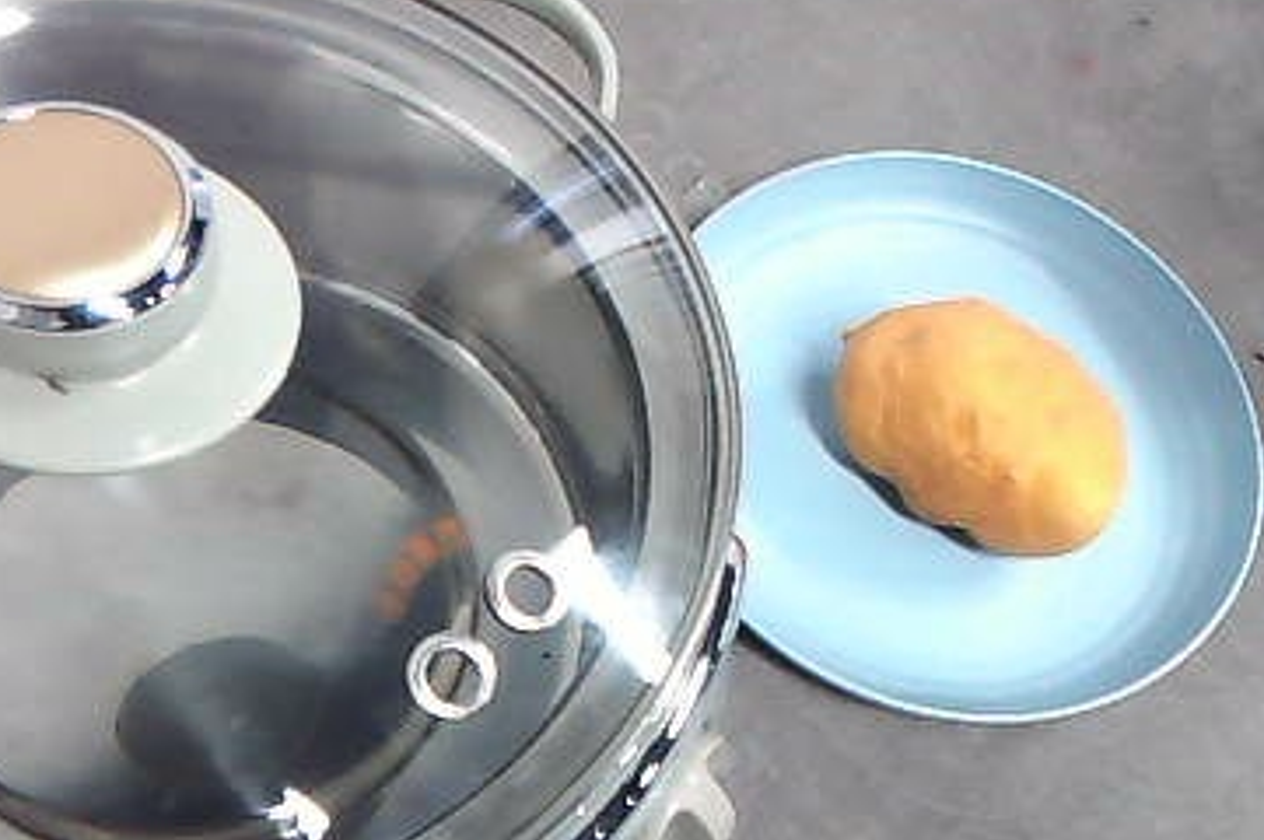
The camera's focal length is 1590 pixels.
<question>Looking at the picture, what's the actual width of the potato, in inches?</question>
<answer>roughly 2.5 in</answer>
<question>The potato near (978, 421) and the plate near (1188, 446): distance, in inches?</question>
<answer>About 4.1 in.</answer>
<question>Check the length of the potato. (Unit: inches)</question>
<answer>It's 3.7 in long.</answer>
